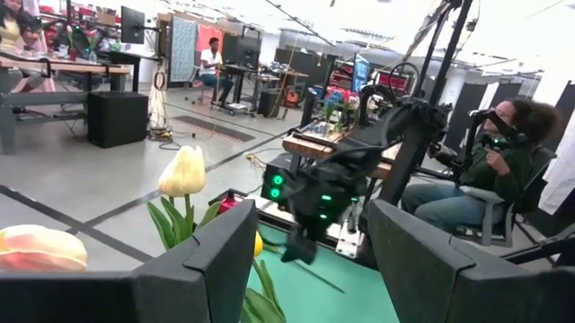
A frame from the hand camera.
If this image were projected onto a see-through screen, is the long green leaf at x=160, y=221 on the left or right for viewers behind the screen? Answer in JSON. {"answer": "right"}
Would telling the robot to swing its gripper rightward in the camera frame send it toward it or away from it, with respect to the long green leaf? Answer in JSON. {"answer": "away from it"}
